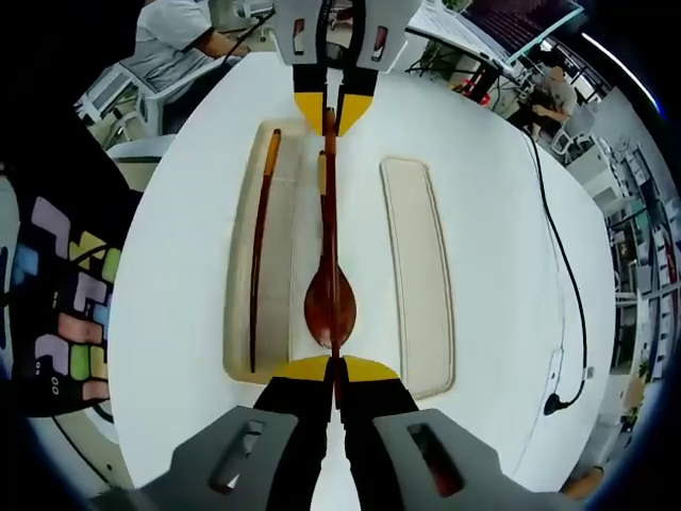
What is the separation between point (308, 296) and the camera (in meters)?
0.17

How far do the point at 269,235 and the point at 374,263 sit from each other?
0.09 meters

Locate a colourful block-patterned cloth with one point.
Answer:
[64, 298]

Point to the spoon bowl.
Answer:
[326, 303]

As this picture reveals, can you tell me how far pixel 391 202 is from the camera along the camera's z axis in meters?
0.21

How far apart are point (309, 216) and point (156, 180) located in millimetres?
187

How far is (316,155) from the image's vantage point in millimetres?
211

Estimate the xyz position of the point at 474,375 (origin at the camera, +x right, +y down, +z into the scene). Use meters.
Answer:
(0.137, 0.121, 0.172)

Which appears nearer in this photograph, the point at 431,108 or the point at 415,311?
the point at 415,311

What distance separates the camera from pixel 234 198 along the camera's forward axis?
188 mm

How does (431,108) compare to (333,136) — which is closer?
(333,136)

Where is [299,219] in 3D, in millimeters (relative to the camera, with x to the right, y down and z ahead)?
(-33, -30, 190)

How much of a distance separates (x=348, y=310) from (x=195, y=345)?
0.13 meters

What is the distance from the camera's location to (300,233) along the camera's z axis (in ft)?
0.61

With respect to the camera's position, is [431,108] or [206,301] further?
[431,108]

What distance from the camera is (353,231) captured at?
0.637 ft

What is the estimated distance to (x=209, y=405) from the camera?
0.450 feet

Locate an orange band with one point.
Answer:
[321,170]

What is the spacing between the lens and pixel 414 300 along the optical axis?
0.18 metres

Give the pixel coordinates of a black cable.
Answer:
[571,278]

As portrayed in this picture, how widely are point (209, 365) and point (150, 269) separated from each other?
0.11 meters
